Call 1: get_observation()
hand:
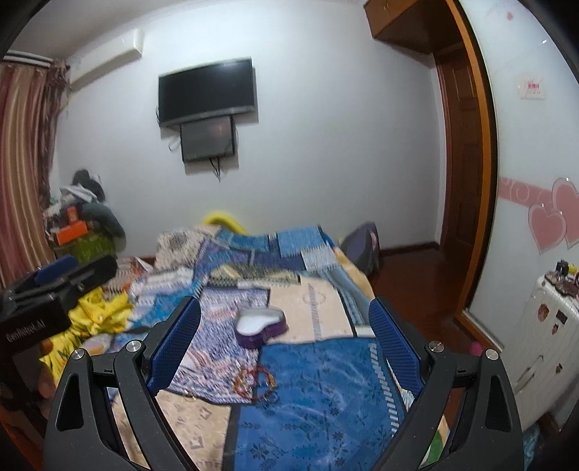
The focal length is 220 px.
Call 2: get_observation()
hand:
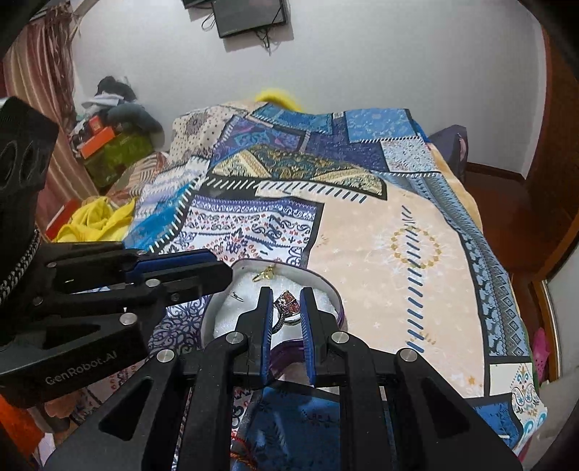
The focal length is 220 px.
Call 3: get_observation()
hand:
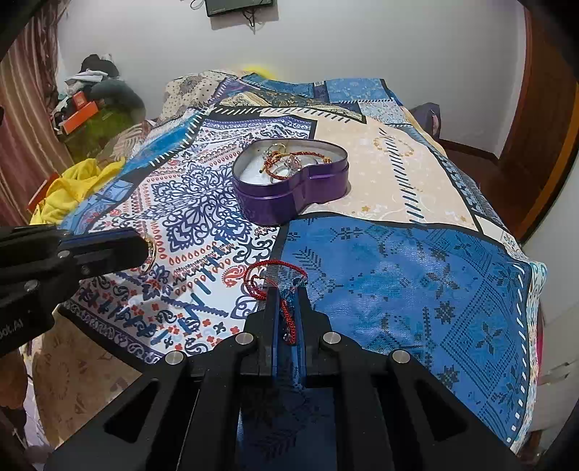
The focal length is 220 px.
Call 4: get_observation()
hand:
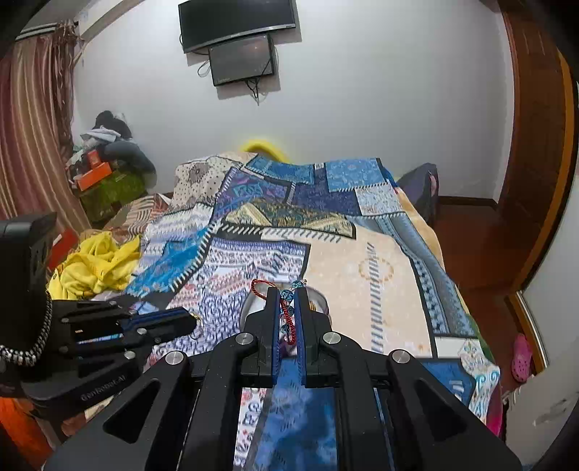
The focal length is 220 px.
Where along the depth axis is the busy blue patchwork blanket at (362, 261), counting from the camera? 0.3 m
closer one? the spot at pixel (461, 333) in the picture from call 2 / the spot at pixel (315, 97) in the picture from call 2 the spot at pixel (461, 333) in the picture from call 2
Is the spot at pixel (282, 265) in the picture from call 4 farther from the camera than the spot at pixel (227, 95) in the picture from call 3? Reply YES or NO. NO
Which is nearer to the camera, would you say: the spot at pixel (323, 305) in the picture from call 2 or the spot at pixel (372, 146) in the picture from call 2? the spot at pixel (323, 305) in the picture from call 2
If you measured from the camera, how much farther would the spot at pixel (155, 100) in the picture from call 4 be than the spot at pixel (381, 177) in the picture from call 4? 0.6 m
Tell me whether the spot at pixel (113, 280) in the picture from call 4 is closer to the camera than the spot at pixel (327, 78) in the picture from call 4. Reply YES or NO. YES
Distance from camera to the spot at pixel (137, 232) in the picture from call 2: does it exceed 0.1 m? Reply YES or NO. YES
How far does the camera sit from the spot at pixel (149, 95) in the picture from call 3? 1.2 m
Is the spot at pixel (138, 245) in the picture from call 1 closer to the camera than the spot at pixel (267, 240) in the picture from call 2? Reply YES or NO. NO
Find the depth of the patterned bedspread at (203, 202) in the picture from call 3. 0.2 m
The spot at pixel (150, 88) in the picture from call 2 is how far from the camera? 1.2 m
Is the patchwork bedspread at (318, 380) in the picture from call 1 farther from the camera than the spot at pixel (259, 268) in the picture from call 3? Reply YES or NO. YES
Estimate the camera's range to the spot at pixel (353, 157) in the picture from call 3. 0.2 m
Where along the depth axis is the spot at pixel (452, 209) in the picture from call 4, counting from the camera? 1.4 m
